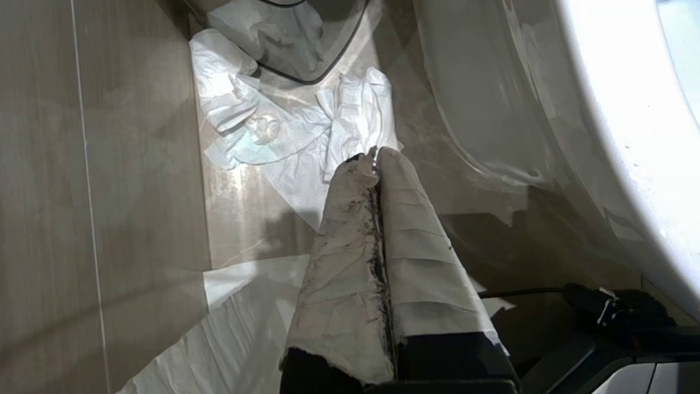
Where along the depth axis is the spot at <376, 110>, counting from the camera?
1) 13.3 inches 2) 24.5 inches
2
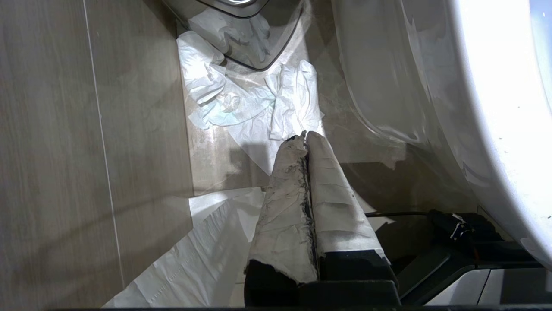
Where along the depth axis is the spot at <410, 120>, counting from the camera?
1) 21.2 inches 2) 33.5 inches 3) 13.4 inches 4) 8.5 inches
1
